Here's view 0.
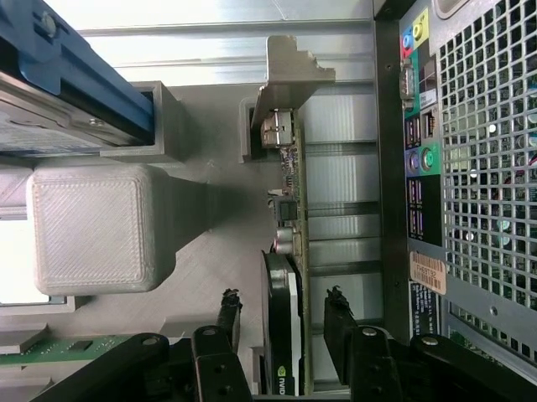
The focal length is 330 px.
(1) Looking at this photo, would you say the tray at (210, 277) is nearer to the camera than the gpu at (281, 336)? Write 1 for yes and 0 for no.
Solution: 0
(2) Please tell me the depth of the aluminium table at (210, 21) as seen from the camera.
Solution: 21.2 cm.
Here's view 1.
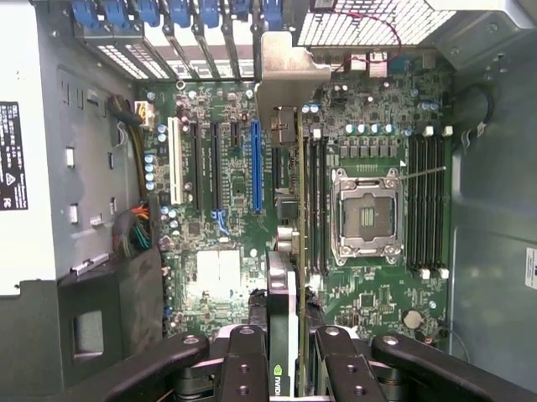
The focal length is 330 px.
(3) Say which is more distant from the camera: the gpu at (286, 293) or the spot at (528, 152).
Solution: The spot at (528, 152).
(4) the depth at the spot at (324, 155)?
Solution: 34.1 cm.
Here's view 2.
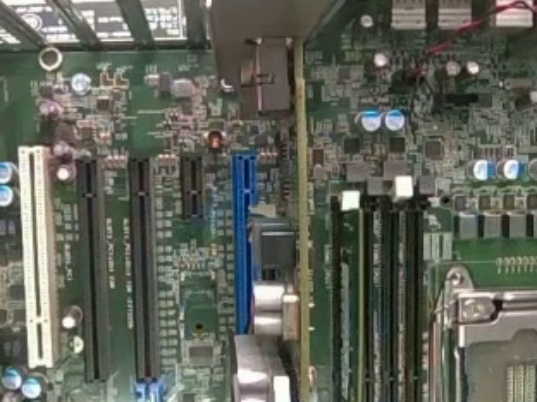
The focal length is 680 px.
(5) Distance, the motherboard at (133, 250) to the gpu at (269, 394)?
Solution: 14.7 cm.
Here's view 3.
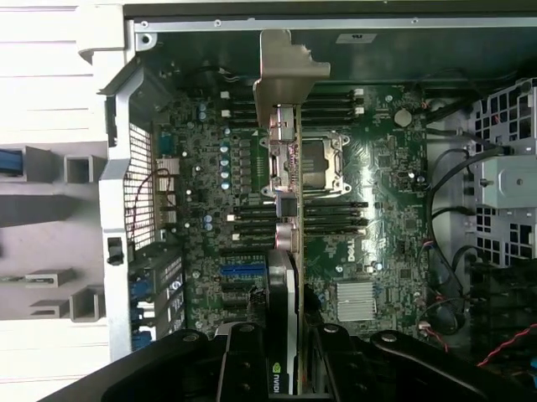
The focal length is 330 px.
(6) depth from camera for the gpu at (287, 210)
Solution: 14.6 cm.
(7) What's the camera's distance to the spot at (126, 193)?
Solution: 25.9 cm.
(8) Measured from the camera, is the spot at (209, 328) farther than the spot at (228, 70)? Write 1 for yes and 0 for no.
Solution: 1
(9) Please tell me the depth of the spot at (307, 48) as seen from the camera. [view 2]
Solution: 27.7 cm.
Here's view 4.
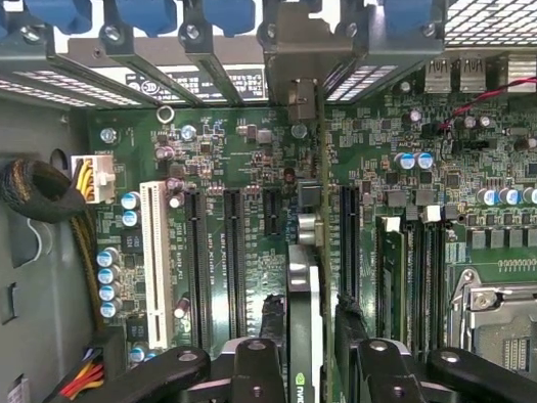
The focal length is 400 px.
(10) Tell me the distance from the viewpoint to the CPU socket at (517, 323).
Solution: 22.0 cm.
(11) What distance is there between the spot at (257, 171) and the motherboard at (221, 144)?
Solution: 2.4 cm.
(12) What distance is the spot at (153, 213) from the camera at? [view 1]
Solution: 32.6 cm.
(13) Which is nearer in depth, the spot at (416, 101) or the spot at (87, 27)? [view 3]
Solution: The spot at (87, 27).
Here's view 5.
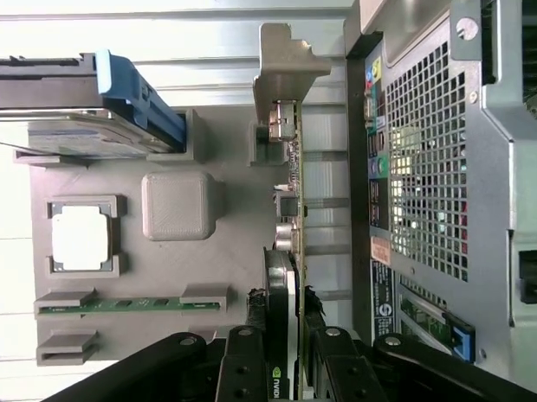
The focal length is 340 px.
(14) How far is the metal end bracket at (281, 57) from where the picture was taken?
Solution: 11.2 cm.
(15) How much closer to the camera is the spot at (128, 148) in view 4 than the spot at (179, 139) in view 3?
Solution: 16.0 cm.
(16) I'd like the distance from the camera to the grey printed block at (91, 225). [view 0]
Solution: 7.0 cm.
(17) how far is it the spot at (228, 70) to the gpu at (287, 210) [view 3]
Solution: 23.3 cm.
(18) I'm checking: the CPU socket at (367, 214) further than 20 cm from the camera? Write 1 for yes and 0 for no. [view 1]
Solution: 1
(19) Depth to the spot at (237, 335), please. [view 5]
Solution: 10.4 cm.
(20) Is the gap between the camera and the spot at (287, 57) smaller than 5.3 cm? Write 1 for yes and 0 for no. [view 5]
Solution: 0
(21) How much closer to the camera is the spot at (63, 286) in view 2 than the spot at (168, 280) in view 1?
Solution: 8.2 cm.
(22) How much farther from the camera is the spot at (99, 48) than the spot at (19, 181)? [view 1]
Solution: 4.7 cm.
